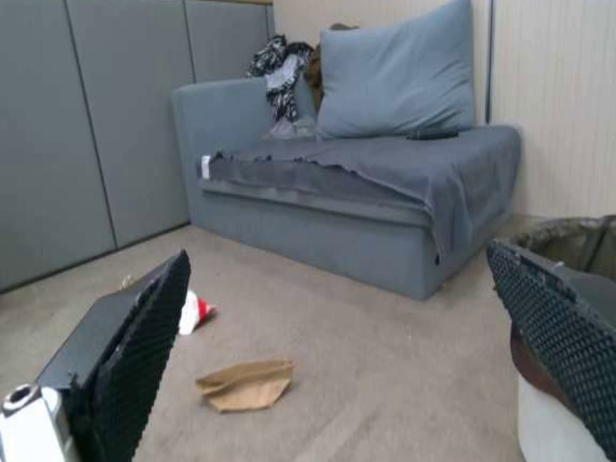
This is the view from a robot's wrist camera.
| depth of the surface at (299,187) | 116 centimeters |
| depth at the surface at (427,3) | 150 centimeters |
| the surface at (466,266) depth from viewpoint | 111 centimeters |
| which farther the surface at (227,326) vs the surface at (483,347) | the surface at (227,326) |
| less depth (the surface at (161,237) vs the surface at (268,408)) | the surface at (268,408) |
| dist the surface at (268,408) to the surface at (466,266) | 76 centimeters |
